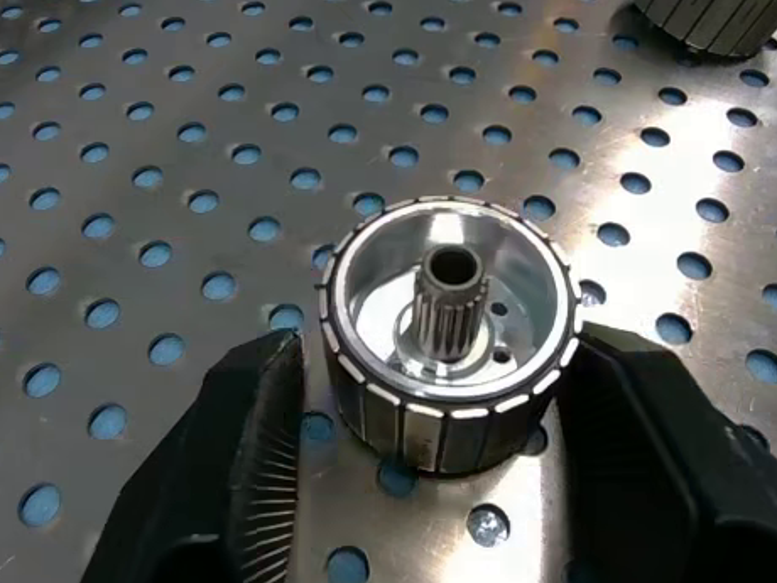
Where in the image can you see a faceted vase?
faceted vase not found
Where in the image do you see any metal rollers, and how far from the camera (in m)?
450,337, 0.088 meters
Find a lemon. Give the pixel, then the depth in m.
lemon not found
